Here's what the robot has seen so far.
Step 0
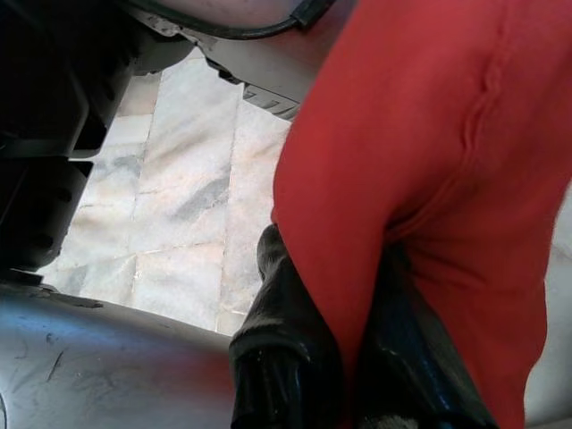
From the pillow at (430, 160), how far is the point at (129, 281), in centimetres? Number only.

104.3

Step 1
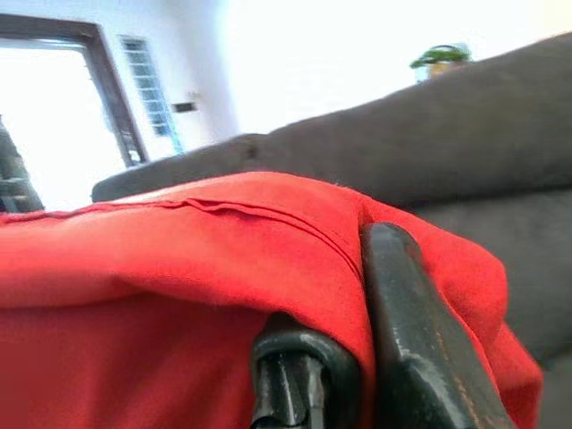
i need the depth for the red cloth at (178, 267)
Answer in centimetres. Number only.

6.4

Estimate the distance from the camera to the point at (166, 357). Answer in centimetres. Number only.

8.8

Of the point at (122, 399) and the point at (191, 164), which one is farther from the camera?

point at (191, 164)

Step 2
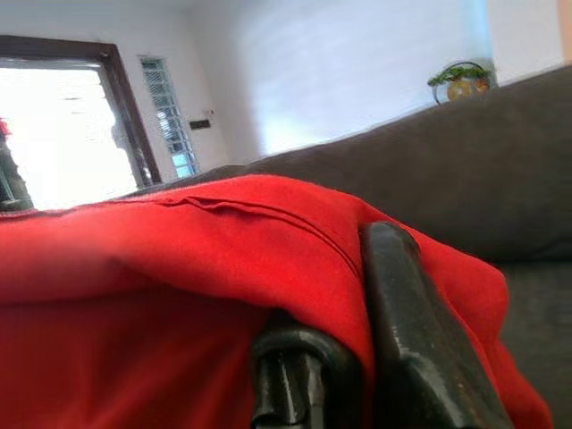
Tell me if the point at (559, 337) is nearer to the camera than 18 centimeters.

No

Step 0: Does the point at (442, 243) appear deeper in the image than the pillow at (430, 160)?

Yes

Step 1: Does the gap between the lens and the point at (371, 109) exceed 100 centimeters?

No

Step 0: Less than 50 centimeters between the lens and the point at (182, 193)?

No

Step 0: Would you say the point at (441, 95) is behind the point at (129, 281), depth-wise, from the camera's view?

No

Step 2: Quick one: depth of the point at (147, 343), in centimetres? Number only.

8.9

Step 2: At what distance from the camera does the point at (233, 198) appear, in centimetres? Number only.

7.0

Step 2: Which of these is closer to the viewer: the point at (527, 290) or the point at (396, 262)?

point at (396, 262)

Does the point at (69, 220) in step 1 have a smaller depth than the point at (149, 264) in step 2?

No

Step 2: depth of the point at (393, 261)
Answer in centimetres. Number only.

6.5

